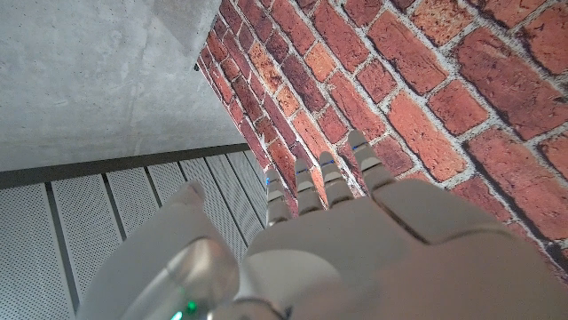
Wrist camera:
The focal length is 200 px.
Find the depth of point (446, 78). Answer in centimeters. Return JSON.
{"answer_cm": 36.9}

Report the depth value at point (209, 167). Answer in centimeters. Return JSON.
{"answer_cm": 146.3}

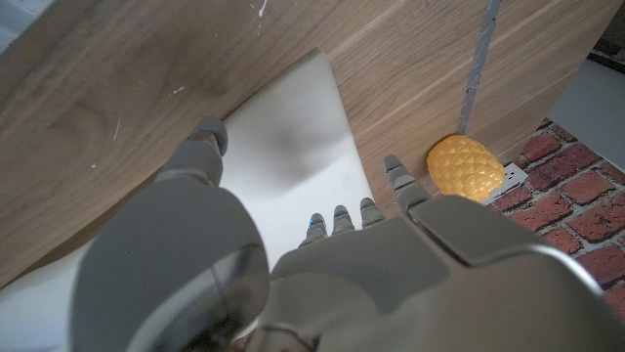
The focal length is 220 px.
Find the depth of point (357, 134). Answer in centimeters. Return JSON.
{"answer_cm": 26.5}

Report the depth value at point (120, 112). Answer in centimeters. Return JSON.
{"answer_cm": 15.5}

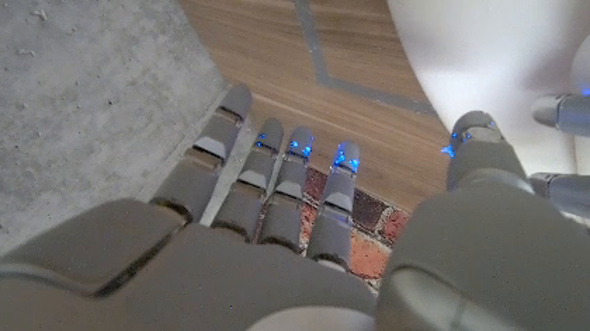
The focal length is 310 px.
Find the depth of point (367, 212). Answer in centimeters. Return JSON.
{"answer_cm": 54.0}

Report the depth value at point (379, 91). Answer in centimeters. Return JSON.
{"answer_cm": 32.8}

